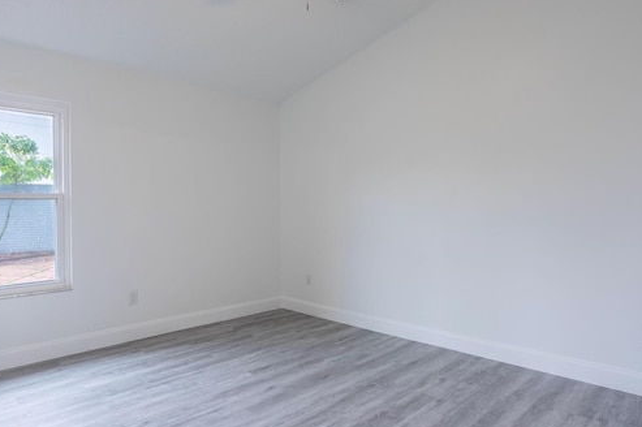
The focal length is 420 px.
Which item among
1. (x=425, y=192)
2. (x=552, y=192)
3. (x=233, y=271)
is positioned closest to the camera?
(x=552, y=192)

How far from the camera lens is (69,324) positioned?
3.42 m

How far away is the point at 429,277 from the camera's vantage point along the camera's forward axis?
12.3 feet

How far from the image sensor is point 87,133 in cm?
350

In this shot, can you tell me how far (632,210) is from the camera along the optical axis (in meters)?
2.79

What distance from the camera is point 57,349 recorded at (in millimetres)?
3342

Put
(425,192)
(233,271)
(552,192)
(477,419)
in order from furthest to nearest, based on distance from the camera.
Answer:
(233,271) → (425,192) → (552,192) → (477,419)

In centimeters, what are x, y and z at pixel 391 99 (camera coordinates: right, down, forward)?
(67, -109, 402)

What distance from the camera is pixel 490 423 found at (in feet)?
7.81

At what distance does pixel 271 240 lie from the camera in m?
4.97

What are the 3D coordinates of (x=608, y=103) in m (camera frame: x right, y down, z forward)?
(1.93, -0.74, 2.86)

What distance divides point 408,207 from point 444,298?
868 mm

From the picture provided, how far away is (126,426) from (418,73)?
3479 mm

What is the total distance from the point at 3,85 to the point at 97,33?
79cm

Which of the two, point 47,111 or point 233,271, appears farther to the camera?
point 233,271

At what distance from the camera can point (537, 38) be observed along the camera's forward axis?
3161 mm

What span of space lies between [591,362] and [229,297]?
129 inches

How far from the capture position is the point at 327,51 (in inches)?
163

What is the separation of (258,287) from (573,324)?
3.10 m

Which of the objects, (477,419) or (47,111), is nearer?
(477,419)

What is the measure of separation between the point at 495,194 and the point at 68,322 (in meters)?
3.61

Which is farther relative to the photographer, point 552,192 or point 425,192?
point 425,192

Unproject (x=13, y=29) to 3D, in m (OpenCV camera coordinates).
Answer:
(-2.19, -1.31, 2.95)
